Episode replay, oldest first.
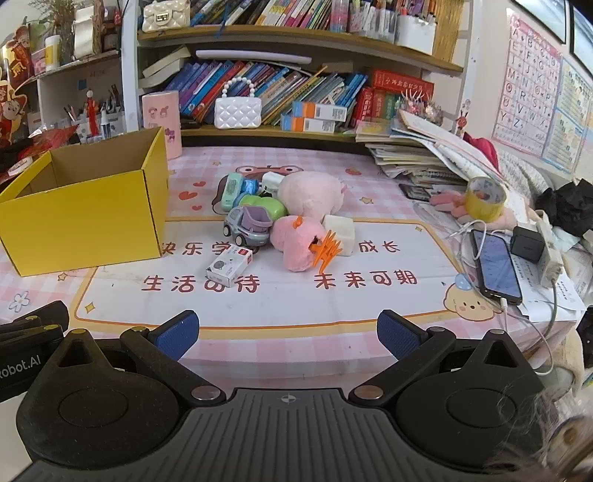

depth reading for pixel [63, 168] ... 36.6 cm
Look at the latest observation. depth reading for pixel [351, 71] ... 70.7 cm
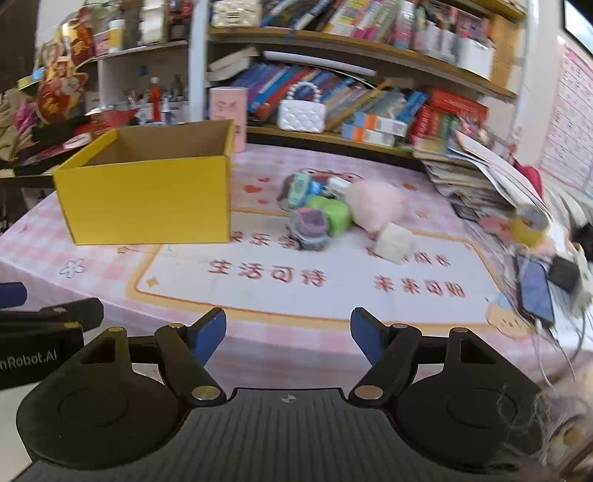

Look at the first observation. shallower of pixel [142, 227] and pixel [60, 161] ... pixel [142, 227]
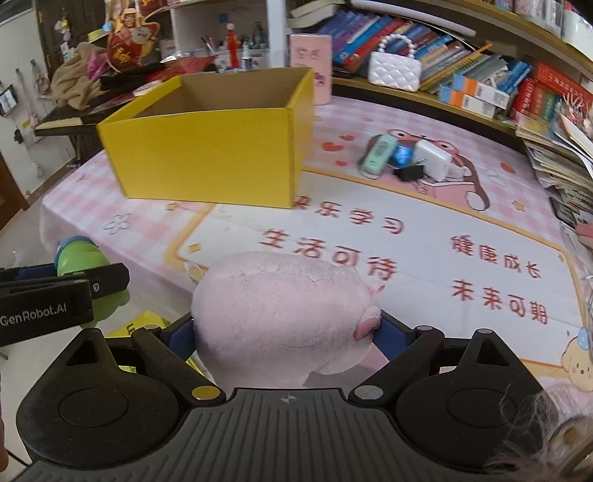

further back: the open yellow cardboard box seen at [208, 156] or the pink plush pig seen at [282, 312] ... the open yellow cardboard box
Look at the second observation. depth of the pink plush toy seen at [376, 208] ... 36.8 cm
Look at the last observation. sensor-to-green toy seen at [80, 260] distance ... 15.1 cm
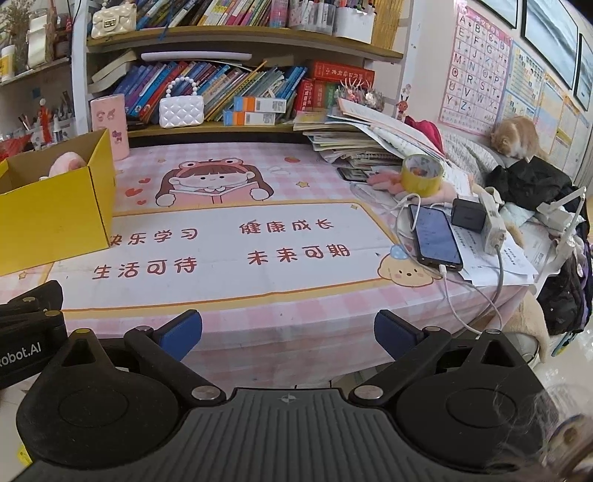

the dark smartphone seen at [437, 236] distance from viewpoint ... 39.5 cm
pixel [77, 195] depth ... 25.3 cm
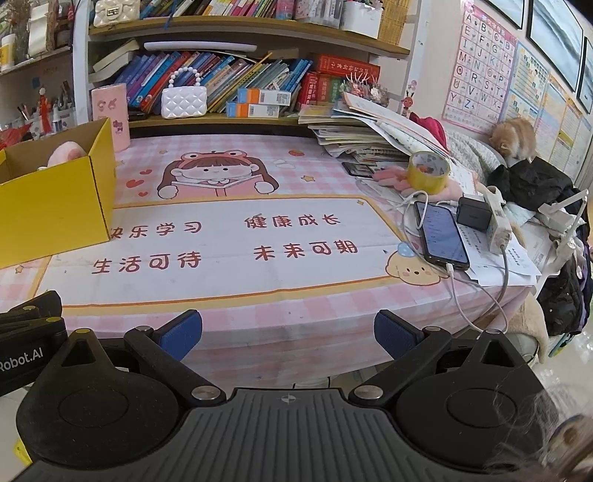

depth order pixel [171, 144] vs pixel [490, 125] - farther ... pixel [490, 125]
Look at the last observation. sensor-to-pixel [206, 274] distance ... 28.9 cm
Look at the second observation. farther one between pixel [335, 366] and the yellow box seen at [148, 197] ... the yellow box seen at [148, 197]
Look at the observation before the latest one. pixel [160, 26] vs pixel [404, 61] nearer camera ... pixel [160, 26]
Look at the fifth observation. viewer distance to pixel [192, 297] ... 26.1 cm
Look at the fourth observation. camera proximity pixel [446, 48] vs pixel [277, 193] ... pixel [277, 193]
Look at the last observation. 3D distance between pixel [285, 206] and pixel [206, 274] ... 17.8 cm
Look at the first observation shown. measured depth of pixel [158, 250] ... 31.4 cm
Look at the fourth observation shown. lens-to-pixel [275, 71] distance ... 70.2 cm
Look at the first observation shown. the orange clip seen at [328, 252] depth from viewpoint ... 30.5 cm
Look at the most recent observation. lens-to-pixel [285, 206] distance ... 41.7 cm
